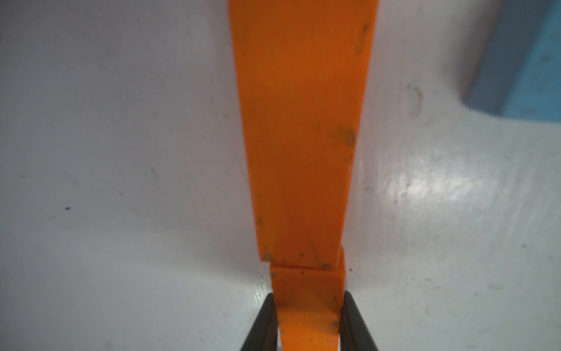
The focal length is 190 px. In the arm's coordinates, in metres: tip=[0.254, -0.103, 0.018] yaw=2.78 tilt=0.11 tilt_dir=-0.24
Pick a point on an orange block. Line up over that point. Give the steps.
Orange block: at (308, 309)
Where the gripper would land: (297, 298)
Offset right in the image ~ 0.006 m
Offset up in the image ~ 0.012 m (as if seen from straight overhead; perspective puts the point's pixel below the landing spot)
Image right, in the arm's axes = (cos(yaw), sin(yaw)) = (cos(2.78), sin(2.78)) = (-0.935, 0.354)
Image up, in the arm's axes = (-sin(yaw), cos(yaw)) = (-0.354, -0.935)
Move = offset right * image right + offset up * image up = 0.006 * (-0.935, 0.354) + 0.012 * (-0.354, -0.935) = (-0.010, -0.009) m
Target = tip + move = (0.254, -0.103) + (-0.010, -0.009) = (0.244, -0.112) m
Length of the move = sqrt((-0.010)**2 + (-0.009)**2) = 0.013 m
Lined up before moving (within 0.02 m)? 0.013 < 0.02, so yes
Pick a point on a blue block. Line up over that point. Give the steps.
Blue block: at (522, 76)
Where the gripper would land: (297, 298)
Offset right in the image ~ 0.049 m
Offset up in the image ~ 0.089 m
Image right, in the arm's axes = (cos(yaw), sin(yaw)) = (cos(2.78), sin(2.78)) = (-0.935, 0.354)
Image up, in the arm's axes = (-sin(yaw), cos(yaw)) = (-0.354, -0.935)
Move = offset right * image right + offset up * image up = 0.049 * (-0.935, 0.354) + 0.089 * (-0.354, -0.935) = (-0.077, -0.066) m
Target = tip + move = (0.254, -0.103) + (-0.077, -0.066) = (0.177, -0.169) m
Length of the move = sqrt((-0.077)**2 + (-0.066)**2) = 0.101 m
Lined up before moving (within 0.02 m)? 0.101 >= 0.02, so no
